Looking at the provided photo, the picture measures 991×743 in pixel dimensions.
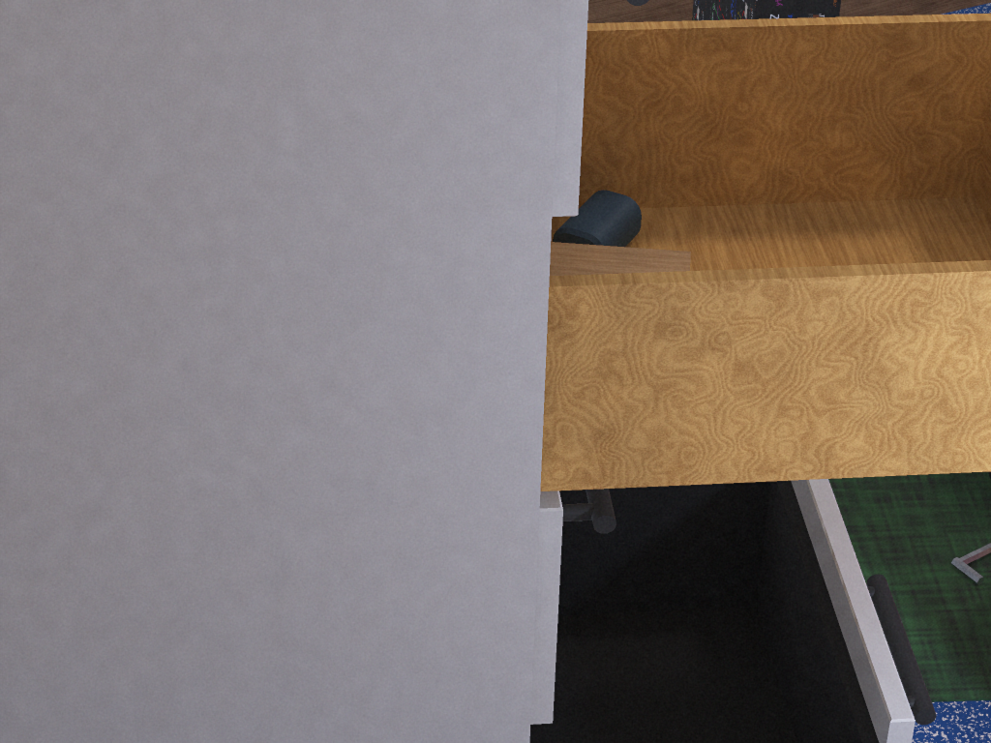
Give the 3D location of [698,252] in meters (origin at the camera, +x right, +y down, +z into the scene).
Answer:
(0.099, -0.059, 1.110)

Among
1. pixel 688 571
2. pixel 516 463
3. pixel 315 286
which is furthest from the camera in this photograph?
pixel 688 571

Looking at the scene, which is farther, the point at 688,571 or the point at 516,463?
the point at 688,571

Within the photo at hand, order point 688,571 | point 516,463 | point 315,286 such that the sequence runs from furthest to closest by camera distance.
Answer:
point 688,571
point 516,463
point 315,286

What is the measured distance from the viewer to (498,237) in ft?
2.846

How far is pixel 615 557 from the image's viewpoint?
127.3 centimetres

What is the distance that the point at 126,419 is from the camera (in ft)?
2.949

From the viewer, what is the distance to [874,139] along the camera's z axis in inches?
44.61

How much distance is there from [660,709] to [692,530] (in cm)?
10.3

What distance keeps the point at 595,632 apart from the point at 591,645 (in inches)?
0.46

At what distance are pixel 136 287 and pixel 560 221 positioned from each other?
0.319 metres

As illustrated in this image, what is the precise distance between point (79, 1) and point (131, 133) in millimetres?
55

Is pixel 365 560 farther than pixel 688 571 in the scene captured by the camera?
No

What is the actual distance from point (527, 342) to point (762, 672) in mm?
425

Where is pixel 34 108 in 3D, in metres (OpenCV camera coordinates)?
(-0.166, -0.095, 0.816)

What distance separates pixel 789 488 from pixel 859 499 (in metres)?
0.183

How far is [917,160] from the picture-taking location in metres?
1.142

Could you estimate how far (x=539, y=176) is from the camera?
0.854 meters

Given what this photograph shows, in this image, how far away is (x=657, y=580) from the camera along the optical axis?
128.6 centimetres

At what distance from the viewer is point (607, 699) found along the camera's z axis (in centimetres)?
123.8

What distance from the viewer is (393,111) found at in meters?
0.832

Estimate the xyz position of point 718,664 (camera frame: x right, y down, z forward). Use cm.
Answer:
(12.5, 16.3, 126.4)

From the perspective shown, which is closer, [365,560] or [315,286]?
[315,286]
